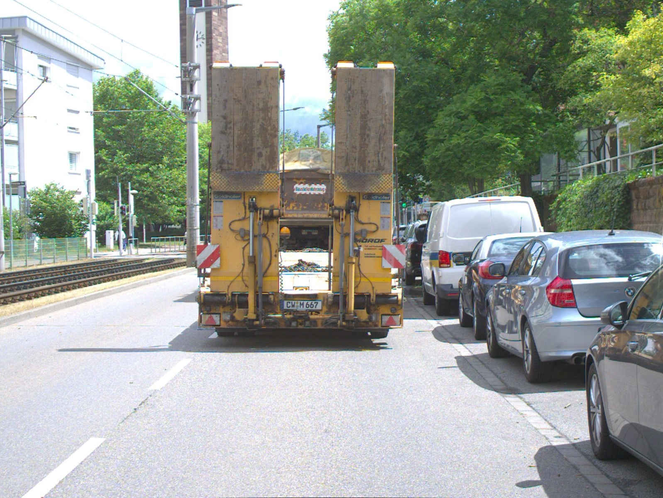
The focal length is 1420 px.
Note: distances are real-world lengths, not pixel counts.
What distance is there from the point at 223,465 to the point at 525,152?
18.8 m

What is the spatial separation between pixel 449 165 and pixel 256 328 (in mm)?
11640

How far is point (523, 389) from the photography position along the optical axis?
13.6m

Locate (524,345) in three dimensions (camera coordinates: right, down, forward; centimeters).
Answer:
(198, 98, 1457)

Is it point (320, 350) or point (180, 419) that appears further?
point (320, 350)

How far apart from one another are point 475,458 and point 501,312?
6.86 m

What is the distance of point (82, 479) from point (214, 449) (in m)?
1.38

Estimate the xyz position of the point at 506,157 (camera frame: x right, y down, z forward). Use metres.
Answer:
(3.38, -1.76, 27.39)

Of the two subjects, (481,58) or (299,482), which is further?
(481,58)

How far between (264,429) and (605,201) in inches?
510

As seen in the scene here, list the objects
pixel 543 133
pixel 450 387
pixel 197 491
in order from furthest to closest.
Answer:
pixel 543 133
pixel 450 387
pixel 197 491

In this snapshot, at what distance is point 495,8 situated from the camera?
90.3ft

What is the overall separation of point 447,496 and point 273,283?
9049mm

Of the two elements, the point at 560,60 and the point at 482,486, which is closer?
the point at 482,486

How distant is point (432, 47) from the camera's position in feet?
100.0

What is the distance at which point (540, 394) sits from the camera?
13.0 meters

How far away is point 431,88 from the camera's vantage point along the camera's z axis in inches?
1145

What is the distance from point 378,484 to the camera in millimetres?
8495

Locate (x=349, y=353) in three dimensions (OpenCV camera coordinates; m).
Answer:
(0.22, 1.24, 16.99)

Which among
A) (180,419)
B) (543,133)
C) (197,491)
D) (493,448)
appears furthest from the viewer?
(543,133)

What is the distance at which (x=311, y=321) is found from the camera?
17089mm

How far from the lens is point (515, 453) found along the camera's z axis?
9.66 m

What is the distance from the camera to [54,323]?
70.0 feet
